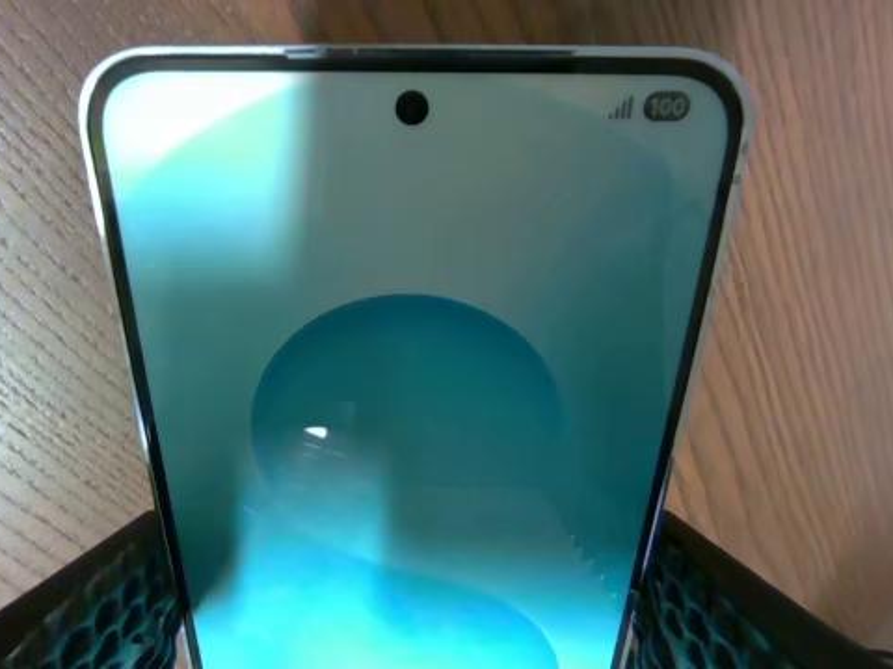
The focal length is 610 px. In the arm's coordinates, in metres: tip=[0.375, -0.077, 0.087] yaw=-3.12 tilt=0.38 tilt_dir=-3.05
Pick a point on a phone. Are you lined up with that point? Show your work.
Phone: pixel (415, 223)
Going straight down, the gripper lands at: (391, 549)
Error right in the image ≈ 0.001 m
Error up in the image ≈ 0.053 m
Image right, in the arm's axes = (cos(yaw), sin(yaw)) = (cos(-3.12), sin(-3.12)) = (-1.000, -0.022)
Image up, in the arm's axes = (-sin(yaw), cos(yaw)) = (0.022, -1.000)
Move = error right · image right + error up · image up = 0.001 · (-1.000, -0.022) + 0.053 · (0.022, -1.000) = (0.000, -0.053) m
New position = tip + move = (0.375, -0.077) + (0.000, -0.053) = (0.375, -0.130) m
Distance to move = √(0.000² + (-0.053)²) = 0.053 m
Lined up (within 0.02 m)? 0.053 ≥ 0.02, so no
